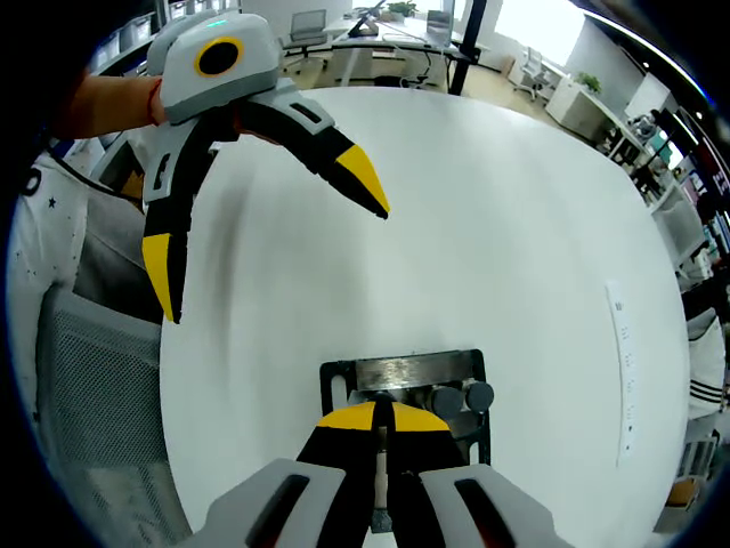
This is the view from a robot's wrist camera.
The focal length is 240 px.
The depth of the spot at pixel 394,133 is 29.6 centimetres.
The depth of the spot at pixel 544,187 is 28.5 centimetres.
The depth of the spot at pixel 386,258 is 22.1 centimetres.
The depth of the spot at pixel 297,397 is 17.3 centimetres.
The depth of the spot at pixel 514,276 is 22.3 centimetres.
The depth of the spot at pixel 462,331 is 20.0 centimetres.
